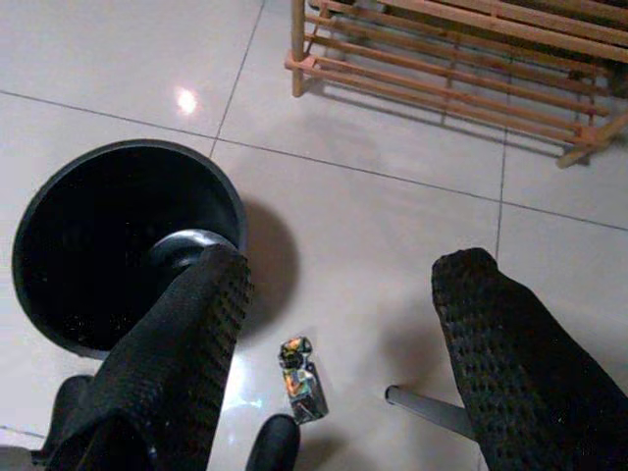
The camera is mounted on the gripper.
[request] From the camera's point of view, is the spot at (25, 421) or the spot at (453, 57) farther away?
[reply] The spot at (453, 57)
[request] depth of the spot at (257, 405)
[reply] Around 63.6 cm
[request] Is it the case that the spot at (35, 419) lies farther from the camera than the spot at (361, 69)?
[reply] No
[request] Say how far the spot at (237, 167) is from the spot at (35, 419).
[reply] Around 52.1 cm
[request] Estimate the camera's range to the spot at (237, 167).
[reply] Around 75.4 cm
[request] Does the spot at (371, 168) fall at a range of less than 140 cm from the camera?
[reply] Yes
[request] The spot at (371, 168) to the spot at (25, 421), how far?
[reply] Around 70.7 cm
